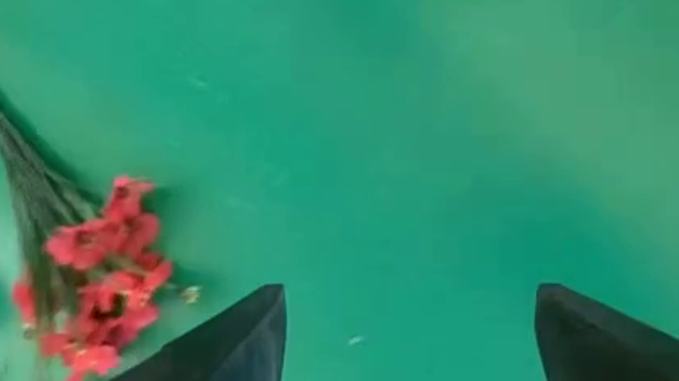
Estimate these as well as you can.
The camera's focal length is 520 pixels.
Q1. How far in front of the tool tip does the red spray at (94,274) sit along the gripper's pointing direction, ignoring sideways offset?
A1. 17.4 cm.

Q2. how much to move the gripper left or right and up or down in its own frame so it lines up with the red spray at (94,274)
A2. 17.0 cm left, then 8.3 cm down.

